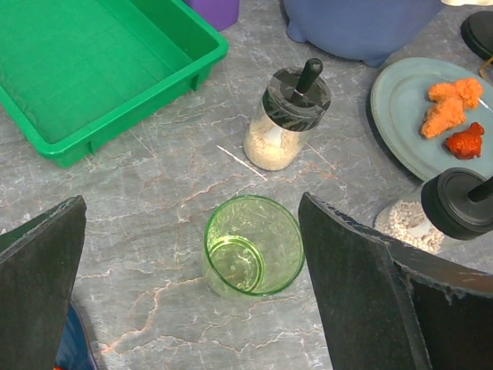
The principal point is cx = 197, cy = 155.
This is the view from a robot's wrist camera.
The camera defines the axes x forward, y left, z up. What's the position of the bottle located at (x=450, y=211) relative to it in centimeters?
[32.7, -21.7, -4.8]
